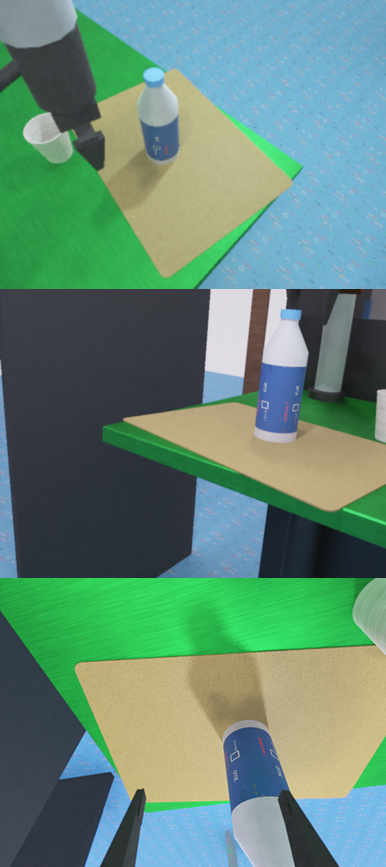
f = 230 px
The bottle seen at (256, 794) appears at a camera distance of 9.0 in.
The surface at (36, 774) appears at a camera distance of 22.6 in.
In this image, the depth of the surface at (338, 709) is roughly 11.9 in.
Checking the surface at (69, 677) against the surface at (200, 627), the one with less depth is the surface at (200, 627).
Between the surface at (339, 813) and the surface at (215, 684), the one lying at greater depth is the surface at (339, 813).
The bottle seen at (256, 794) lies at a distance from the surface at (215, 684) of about 5.3 in.
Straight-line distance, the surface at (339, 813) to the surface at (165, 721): 79.5 in.
